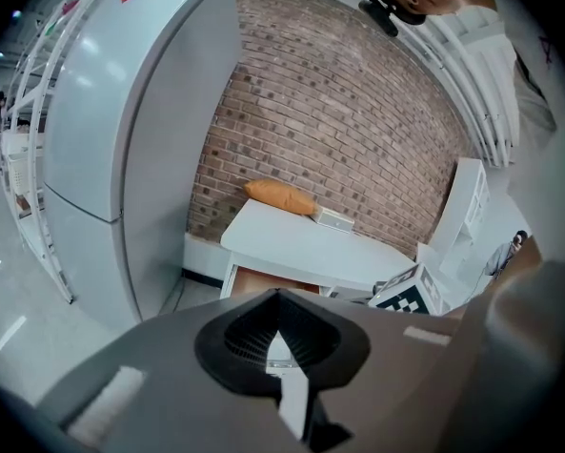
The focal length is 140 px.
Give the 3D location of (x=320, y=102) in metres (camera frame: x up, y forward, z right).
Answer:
(0.733, 0.674, 0.231)

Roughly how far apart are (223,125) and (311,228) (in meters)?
0.73

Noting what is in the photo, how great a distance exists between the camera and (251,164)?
2.524ft

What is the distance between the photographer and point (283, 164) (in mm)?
793

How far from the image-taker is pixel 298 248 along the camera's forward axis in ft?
1.33

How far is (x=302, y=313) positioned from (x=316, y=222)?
0.70 meters

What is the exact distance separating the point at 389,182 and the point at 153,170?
135.7 centimetres

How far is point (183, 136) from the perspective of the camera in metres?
0.43

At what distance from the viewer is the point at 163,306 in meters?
0.67

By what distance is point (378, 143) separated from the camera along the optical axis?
0.80 metres

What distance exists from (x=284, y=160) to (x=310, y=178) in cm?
19.1

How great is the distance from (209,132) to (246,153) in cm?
25.2

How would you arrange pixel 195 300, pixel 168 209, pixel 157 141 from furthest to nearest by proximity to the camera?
pixel 195 300
pixel 168 209
pixel 157 141

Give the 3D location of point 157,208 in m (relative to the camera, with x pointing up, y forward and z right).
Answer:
(0.065, 0.440, -0.474)

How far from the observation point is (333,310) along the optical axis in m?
0.07

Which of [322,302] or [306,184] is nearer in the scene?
[322,302]

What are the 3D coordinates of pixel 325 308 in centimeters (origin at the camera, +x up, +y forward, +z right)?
(-4.8, 7.7, 2.5)

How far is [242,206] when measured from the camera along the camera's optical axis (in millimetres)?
853

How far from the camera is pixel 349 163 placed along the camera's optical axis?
2.743 feet

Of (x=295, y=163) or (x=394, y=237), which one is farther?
(x=394, y=237)

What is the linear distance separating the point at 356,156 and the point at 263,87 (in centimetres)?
71.4

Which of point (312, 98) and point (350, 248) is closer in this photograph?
point (350, 248)

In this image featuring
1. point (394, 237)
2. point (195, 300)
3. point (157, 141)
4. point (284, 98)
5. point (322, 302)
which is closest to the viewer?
point (322, 302)
